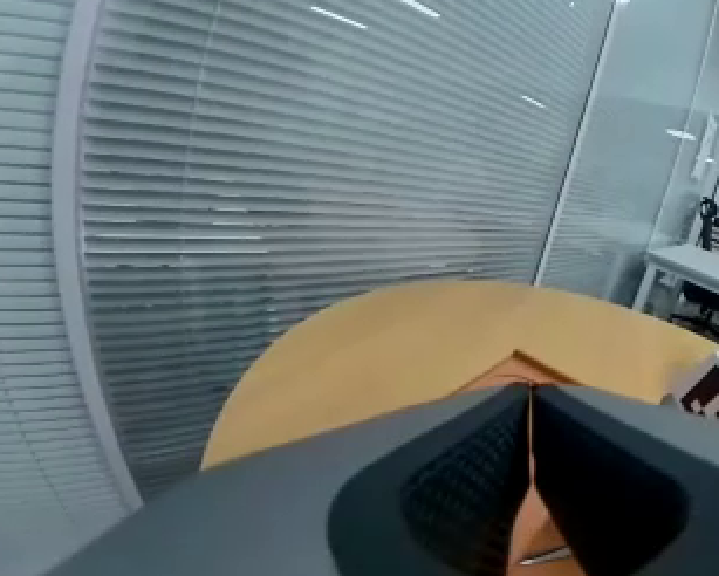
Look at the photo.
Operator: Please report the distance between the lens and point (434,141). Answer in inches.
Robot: approximately 25.8 inches
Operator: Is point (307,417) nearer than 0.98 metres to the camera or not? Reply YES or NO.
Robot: YES
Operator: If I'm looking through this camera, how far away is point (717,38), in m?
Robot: approximately 0.972 metres
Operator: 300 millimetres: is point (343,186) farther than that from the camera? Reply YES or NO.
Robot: YES
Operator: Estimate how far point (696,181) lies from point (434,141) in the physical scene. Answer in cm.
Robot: approximately 234.4 centimetres
